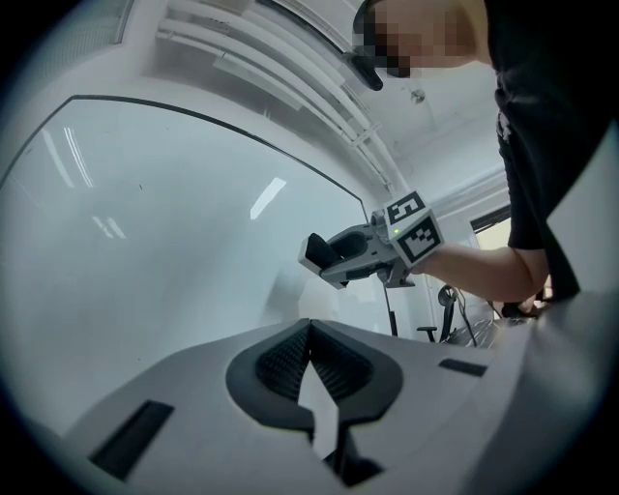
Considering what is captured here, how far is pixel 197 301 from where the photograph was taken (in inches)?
6.86

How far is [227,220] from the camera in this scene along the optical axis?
0.245m

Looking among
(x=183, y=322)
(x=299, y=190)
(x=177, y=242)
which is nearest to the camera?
(x=183, y=322)

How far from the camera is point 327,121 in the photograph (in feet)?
3.801

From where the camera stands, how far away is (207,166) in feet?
0.798

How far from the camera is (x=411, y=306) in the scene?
1.774m

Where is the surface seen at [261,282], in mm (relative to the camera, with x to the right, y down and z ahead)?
(-87, 64, 252)

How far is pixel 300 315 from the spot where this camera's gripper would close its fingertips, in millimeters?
192

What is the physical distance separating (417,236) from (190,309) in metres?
0.321

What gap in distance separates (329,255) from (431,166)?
2558 millimetres

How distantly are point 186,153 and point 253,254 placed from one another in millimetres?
261

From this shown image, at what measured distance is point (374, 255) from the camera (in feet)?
0.649

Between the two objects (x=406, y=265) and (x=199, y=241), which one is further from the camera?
(x=199, y=241)

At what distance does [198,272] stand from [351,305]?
0.386 meters

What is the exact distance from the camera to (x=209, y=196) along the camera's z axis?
0.763 feet

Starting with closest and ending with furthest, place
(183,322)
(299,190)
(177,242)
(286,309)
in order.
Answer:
(183,322)
(177,242)
(286,309)
(299,190)

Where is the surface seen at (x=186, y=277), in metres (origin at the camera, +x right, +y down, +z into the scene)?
(-0.180, 0.045, 0.173)

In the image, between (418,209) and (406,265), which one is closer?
(418,209)

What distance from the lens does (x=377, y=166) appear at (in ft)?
5.785

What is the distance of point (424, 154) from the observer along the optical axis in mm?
1703

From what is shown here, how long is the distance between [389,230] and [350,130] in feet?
5.524

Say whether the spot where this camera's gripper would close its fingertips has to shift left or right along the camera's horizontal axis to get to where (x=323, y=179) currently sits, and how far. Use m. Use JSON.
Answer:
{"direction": "right", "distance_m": 0.046}

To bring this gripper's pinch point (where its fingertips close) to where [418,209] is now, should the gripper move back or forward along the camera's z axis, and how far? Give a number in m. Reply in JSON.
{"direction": "forward", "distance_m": 0.046}

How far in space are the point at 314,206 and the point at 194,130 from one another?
15.28 inches

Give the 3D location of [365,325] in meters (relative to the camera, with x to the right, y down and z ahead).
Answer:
(0.177, 0.250, 0.418)

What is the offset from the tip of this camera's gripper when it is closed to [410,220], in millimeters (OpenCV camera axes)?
(114, -86, 46)
